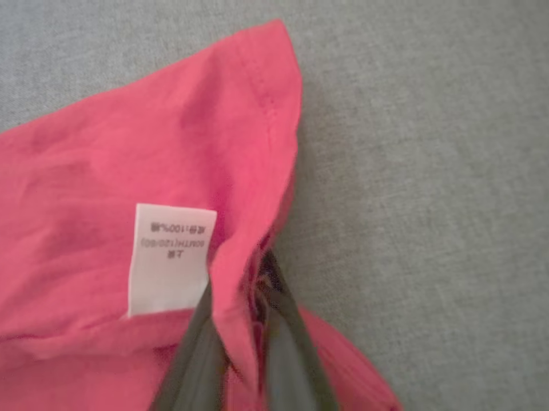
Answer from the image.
The white care label at 171,257 vs the surface at 106,103: is the first one nearer the camera? Answer yes or no.
yes
Quick one: depth of the shirt at 48,229 in cm?
It's roughly 8.7 centimetres from the lens.
How far does the camera sit from the surface at 67,236 in cm?
8.8 centimetres or so.
Which of the surface at 74,299 and the surface at 481,87 is the camera farther from?
The surface at 481,87 is more distant.
